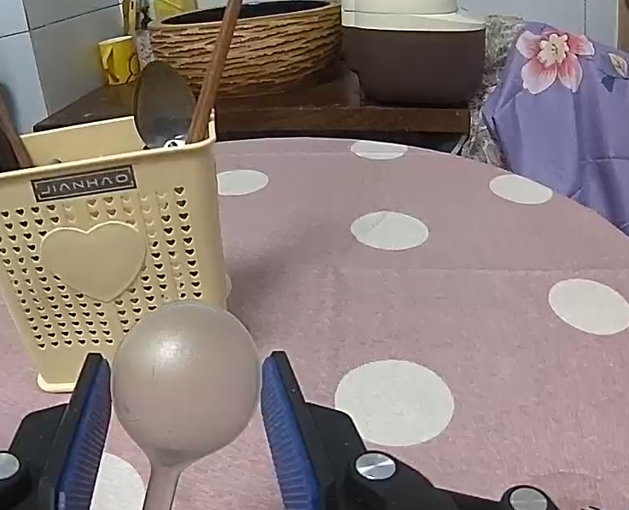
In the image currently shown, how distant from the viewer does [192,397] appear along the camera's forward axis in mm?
117

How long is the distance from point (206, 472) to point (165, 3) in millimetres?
1139

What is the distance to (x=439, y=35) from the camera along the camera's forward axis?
70.5 centimetres

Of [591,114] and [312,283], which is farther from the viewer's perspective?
[591,114]

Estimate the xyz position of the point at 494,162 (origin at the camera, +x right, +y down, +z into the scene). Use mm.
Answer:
(296, -143, 805)

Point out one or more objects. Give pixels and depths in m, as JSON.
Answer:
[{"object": "grey spoon", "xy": [180, 386], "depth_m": 0.117}, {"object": "holder", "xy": [92, 246], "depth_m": 0.253}]

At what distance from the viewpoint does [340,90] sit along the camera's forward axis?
0.882m

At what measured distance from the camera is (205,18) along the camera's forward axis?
104.3 centimetres

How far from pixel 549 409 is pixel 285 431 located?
24.6 cm

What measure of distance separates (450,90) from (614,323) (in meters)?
0.519

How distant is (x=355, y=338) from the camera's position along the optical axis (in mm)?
353

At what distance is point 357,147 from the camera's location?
650 millimetres

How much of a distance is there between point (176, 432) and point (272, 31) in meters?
0.803

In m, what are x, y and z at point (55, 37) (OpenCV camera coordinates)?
(-0.521, -0.460, 0.926)

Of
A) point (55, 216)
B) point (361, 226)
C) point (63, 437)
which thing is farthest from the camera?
point (361, 226)

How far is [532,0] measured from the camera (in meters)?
1.081

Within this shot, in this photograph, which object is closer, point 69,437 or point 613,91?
point 69,437

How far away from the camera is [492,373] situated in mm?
316
